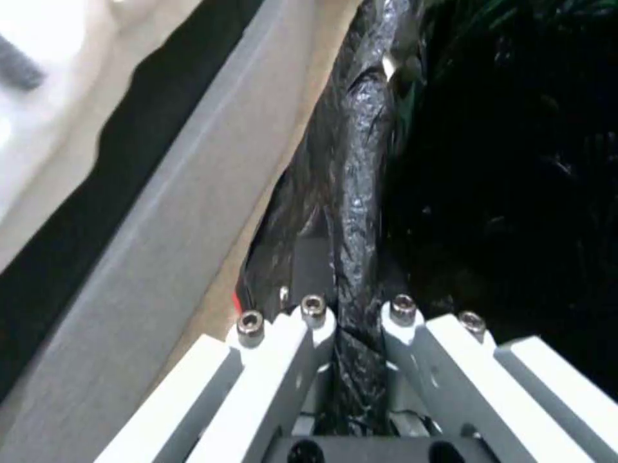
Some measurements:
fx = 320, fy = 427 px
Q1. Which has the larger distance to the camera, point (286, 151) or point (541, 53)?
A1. My answer is point (286, 151).

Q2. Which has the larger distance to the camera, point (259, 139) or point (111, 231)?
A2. My answer is point (259, 139).

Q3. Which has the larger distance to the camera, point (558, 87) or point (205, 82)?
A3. My answer is point (205, 82).

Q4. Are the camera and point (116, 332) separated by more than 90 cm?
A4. No

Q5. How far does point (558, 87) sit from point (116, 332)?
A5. The distance is about 44.0 cm.

